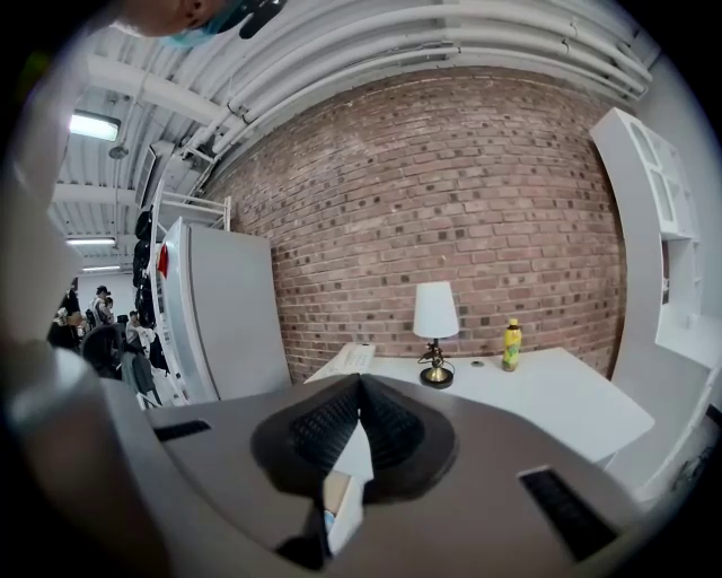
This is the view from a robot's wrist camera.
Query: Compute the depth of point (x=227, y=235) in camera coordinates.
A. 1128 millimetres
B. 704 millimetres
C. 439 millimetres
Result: B.
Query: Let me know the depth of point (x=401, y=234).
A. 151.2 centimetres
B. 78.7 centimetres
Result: B.
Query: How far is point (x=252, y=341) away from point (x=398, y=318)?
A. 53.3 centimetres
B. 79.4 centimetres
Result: B.
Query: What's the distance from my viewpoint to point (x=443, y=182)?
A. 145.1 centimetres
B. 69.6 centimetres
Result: B.
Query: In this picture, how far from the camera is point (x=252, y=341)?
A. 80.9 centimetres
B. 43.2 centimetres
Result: A.
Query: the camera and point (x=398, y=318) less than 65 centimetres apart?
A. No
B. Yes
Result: A.
